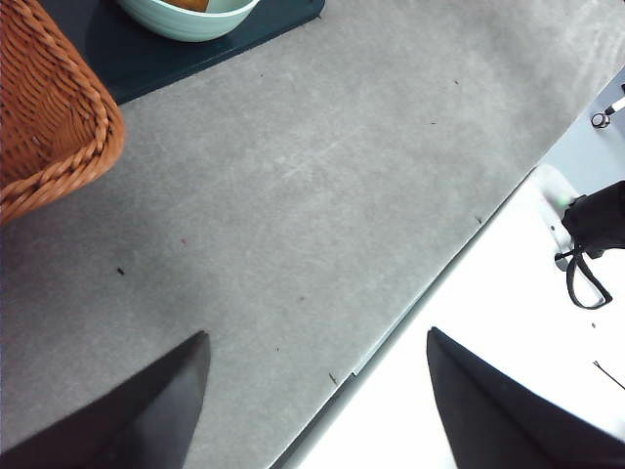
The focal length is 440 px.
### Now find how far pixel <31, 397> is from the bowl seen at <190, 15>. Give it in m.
Straight line: 0.256 metres.

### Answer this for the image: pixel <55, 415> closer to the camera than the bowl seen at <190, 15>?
yes

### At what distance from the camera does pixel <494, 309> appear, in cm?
I'd say 40.0 centimetres.

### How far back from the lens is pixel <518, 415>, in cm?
Estimated at 7.7 centimetres.

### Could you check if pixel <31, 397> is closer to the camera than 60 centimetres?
yes

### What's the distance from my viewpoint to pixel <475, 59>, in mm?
It's 512 millimetres away.

